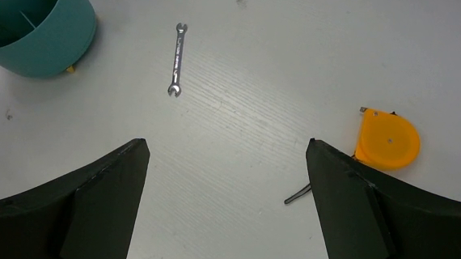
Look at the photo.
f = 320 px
Operator: If this photo were rotated 180 degrees, which side would the teal bowl seen at [47, 50] be on, left or right?
Robot: right
Operator: From the viewpoint of someone looking out from the camera, is the teal bowl seen at [47, 50] on their right or left?
Robot: left
